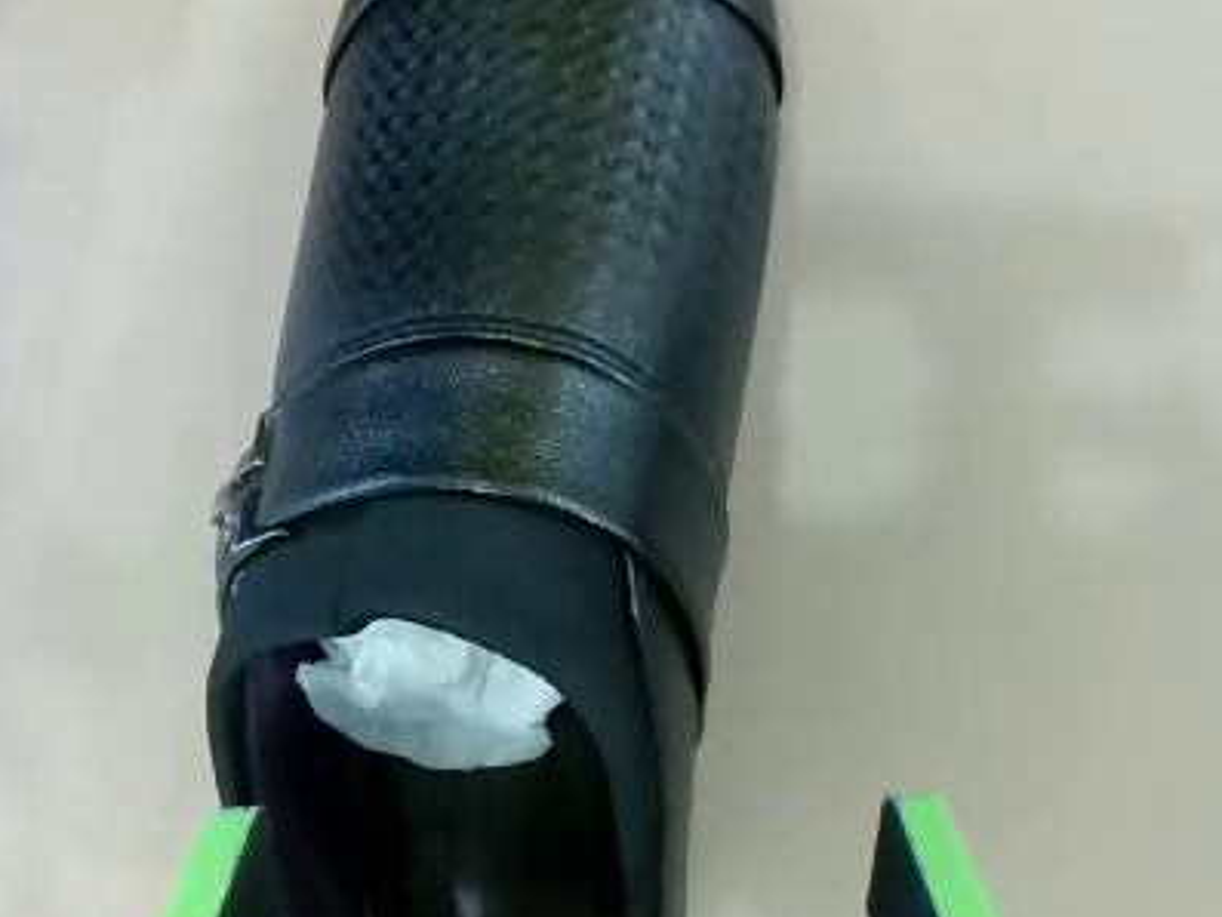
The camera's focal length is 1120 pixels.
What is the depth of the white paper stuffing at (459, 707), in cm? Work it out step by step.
Physical size: about 3.3 cm
Edges: (320, 661), (550, 737)
Size in the image = sqrt((550 - 320)^2 + (737 - 661)^2) = 242 px
Depth = focal length * physical size / size in the image = 1120 * 3.3 / 242 = 15.3 cm
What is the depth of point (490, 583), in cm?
13.3
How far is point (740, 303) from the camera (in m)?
0.17
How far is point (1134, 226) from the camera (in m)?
0.19
